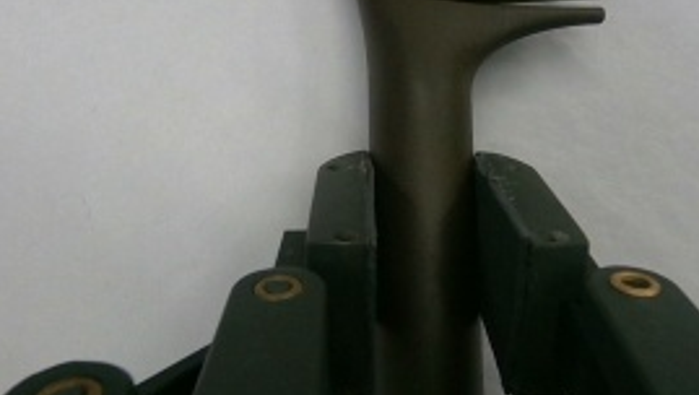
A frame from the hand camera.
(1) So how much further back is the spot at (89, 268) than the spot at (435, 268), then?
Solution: 24 millimeters
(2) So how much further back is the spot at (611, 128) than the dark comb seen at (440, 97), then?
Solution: 22 millimeters
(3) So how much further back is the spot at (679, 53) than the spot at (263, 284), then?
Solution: 43 millimeters
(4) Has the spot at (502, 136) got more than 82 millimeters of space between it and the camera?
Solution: Yes
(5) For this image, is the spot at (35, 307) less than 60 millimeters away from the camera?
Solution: No
